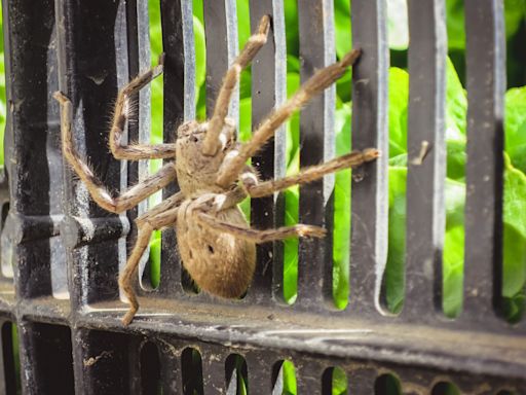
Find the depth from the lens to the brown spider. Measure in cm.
33.2
